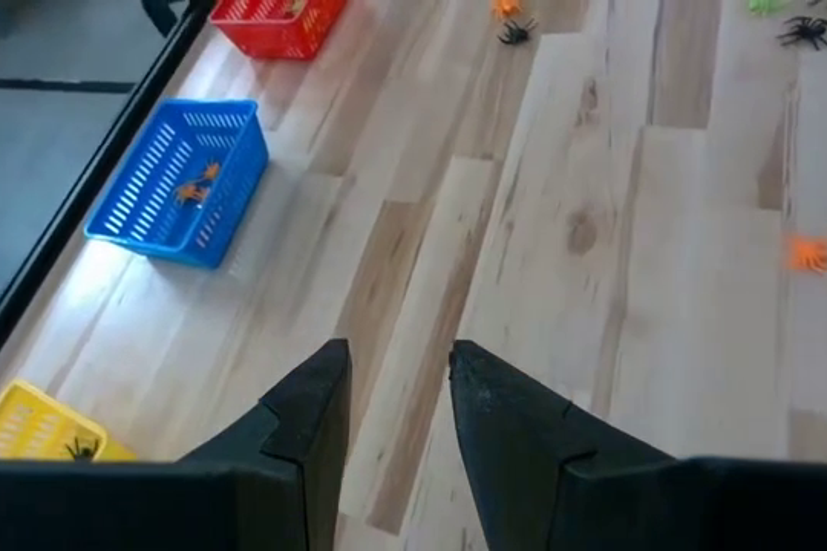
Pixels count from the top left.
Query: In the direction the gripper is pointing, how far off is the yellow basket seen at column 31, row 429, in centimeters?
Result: 21 centimeters.
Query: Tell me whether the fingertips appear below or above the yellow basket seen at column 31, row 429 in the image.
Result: Above.
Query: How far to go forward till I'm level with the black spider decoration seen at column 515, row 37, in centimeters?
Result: 40 centimeters.
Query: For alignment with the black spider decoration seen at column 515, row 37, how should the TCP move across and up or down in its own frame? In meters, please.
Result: Right: 0.13 meters / up: 0.11 meters.
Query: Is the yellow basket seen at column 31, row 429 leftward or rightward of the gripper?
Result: Left.
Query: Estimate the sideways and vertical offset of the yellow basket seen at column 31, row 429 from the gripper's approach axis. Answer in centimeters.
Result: Left: 26 centimeters / down: 18 centimeters.
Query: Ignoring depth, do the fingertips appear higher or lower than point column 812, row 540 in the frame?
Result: Higher.
